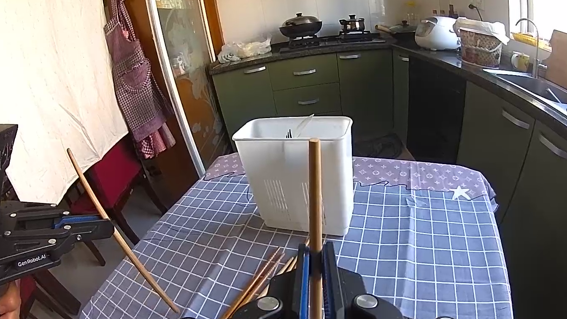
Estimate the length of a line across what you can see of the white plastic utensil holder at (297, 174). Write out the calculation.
True span ≈ 16.3 cm
Edge pixels: (292, 117), (294, 230)
Span in the image = √((294 − 292)² + (230 − 117)²) = 113 px
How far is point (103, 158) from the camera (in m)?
1.002
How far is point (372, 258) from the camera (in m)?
0.331
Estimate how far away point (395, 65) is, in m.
1.576
